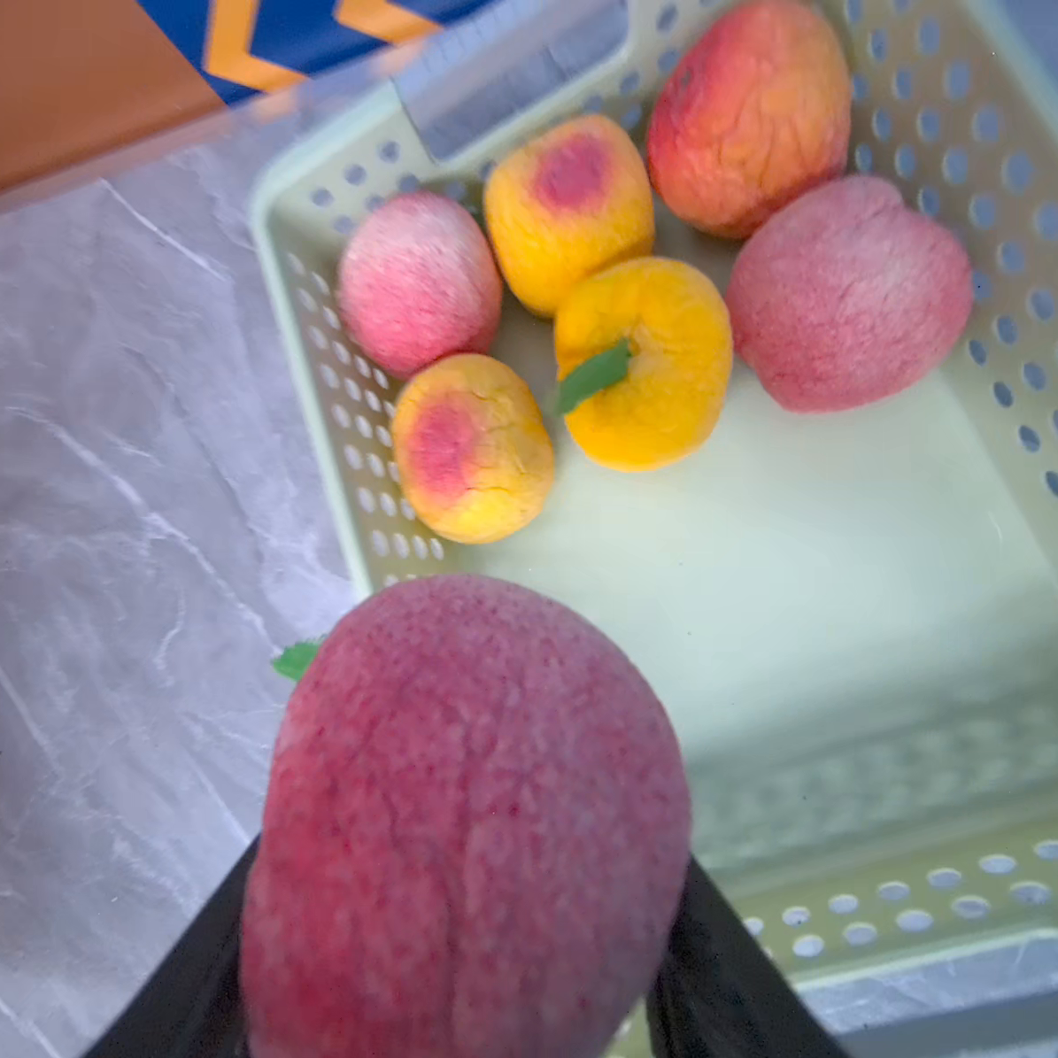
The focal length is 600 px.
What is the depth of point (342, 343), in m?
0.232
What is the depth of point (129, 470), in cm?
32.4
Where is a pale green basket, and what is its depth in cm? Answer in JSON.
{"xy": [973, 610], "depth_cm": 20.1}
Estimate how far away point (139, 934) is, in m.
0.293
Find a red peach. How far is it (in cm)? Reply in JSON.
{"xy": [849, 285], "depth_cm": 17.1}
